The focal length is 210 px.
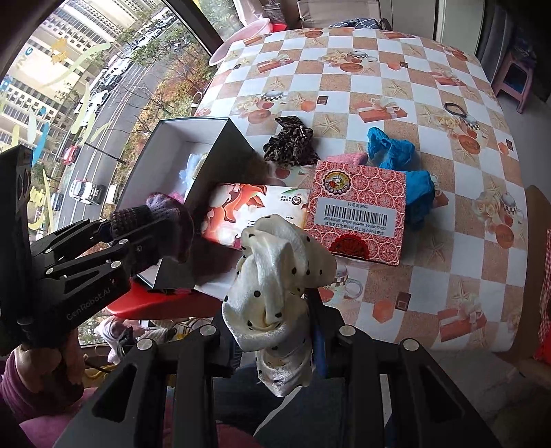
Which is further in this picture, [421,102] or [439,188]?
[421,102]

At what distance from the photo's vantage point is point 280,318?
0.079 m

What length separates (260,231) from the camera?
0.312 ft

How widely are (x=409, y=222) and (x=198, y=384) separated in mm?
277

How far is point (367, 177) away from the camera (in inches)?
6.11

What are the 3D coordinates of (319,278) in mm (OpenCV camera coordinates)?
(22, 23, 109)

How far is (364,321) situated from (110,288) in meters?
0.290

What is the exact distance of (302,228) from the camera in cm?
25.5

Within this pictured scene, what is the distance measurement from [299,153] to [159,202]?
22.0 cm

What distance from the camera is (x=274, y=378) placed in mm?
90

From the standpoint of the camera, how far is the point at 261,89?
408 millimetres

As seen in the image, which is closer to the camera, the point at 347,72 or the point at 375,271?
the point at 375,271

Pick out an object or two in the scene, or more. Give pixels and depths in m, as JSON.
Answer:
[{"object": "white polka-dot cloth", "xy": [276, 283], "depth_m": 0.077}, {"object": "pink carton", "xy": [358, 203], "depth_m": 0.153}]

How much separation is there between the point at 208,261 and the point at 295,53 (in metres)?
0.550

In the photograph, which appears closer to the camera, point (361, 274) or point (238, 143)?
point (361, 274)

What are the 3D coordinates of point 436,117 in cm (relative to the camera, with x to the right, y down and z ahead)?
(30.2, -22.4, 27.1)

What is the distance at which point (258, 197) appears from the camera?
0.280m

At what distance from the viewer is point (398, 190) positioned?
0.475ft
